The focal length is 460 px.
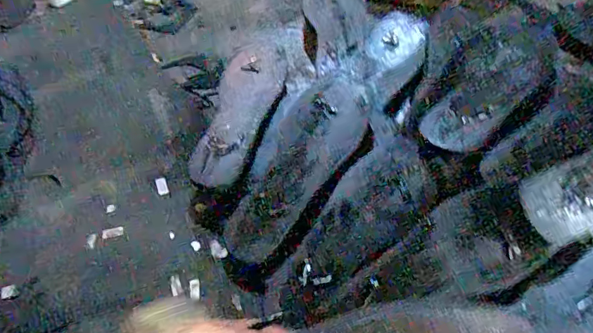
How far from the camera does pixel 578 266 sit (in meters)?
0.432

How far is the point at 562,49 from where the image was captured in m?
0.548

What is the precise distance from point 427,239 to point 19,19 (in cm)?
57.9

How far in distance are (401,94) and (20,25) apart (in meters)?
0.513

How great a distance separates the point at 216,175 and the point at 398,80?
0.940 feet

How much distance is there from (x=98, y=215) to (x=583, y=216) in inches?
21.07

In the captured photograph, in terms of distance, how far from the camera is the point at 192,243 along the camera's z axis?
0.555 meters

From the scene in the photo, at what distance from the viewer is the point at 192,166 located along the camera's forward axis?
0.595m

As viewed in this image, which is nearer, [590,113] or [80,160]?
[590,113]

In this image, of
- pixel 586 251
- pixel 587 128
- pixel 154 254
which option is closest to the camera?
pixel 586 251

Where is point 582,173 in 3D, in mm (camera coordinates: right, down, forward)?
(287, 7, 463)

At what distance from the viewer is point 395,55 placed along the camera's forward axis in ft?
2.210

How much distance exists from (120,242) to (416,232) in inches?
13.66

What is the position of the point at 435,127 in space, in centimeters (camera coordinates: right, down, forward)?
(15.6, -4.4, 51.7)

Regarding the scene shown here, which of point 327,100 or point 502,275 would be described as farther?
point 327,100

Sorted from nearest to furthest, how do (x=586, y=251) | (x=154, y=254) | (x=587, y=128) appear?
(x=586, y=251) → (x=587, y=128) → (x=154, y=254)

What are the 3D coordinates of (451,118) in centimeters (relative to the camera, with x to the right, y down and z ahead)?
(17.5, -5.4, 52.0)

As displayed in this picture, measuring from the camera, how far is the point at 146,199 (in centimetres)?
59.2

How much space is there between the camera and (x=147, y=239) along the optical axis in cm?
56.0

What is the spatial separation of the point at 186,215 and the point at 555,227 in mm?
407

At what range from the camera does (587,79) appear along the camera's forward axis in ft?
1.716

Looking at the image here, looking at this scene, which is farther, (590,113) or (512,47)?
(512,47)

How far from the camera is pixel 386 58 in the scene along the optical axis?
67.1 centimetres
